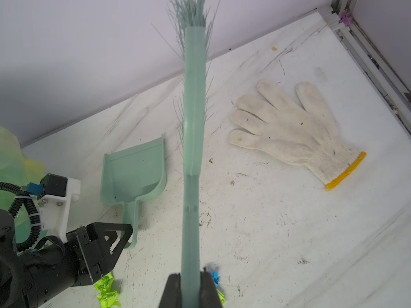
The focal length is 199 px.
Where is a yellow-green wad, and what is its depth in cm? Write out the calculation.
Position in the image: (106, 294)
Endpoints: (97, 298), (119, 294)
Span in the image = √((119 − 97)² + (298 − 294)²) = 22 px
Actual span ≈ 4.0 cm
Depth = focal length × actual span / span in the image = 199 × 4.0 / 22 = 36.2 cm
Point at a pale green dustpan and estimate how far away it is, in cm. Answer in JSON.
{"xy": [133, 174], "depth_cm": 41.5}
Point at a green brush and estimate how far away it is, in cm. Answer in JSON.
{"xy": [191, 153], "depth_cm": 9.3}
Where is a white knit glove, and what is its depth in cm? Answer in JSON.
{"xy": [291, 130], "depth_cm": 33.1}
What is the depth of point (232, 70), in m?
0.417
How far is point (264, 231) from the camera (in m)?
0.304
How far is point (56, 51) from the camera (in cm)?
39.6
